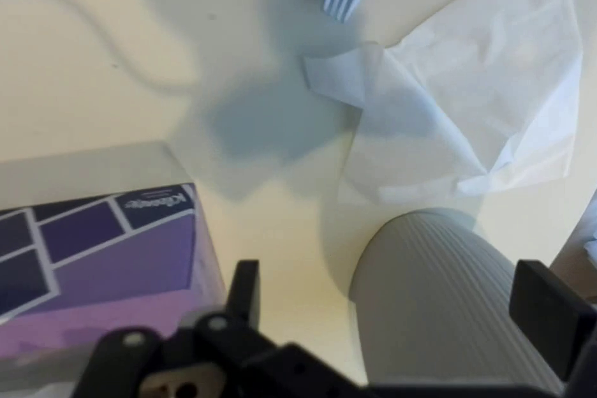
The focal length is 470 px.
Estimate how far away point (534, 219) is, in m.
0.461
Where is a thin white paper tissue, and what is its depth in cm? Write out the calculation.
Position in the image: (464, 94)
Edges: (362, 115), (579, 73)
Apparent size = sqrt((579 - 362)**2 + (115 - 73)**2) = 221 px
Physical size ~ 17.4 cm
Depth = focal length * physical size / apparent size = 470 * 17.4 / 221 = 37.0 cm
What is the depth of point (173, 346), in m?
0.114
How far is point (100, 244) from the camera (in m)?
0.329
